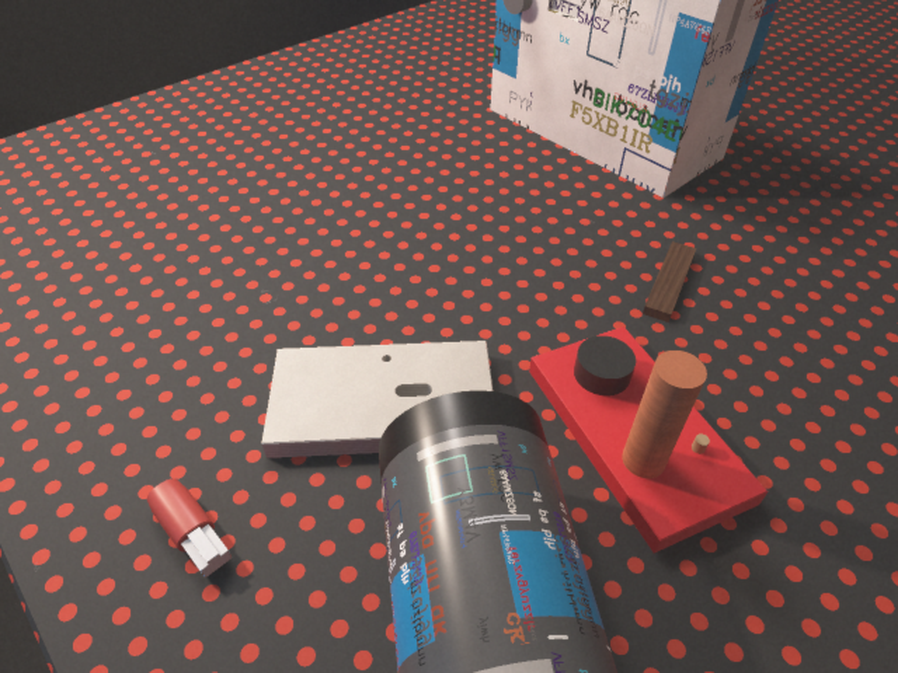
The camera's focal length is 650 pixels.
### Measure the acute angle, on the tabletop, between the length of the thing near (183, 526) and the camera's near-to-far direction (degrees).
44

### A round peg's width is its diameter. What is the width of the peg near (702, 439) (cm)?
0.6

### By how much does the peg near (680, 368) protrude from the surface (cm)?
5.9

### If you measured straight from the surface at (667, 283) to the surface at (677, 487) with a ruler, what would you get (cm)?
13.2

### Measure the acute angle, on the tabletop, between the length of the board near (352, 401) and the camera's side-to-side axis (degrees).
3

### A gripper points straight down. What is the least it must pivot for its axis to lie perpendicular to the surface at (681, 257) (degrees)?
0

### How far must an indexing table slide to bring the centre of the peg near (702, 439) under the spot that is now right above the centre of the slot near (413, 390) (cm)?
12.6

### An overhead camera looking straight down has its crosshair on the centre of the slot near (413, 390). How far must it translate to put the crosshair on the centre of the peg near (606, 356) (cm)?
8.9

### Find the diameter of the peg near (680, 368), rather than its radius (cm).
1.8

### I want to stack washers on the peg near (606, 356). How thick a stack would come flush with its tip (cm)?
1.2

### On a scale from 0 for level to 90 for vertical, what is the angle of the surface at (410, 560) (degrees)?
51

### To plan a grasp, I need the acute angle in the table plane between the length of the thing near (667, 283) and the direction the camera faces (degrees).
26

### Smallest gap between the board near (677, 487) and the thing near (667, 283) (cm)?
2.5

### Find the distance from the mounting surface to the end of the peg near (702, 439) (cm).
0.7

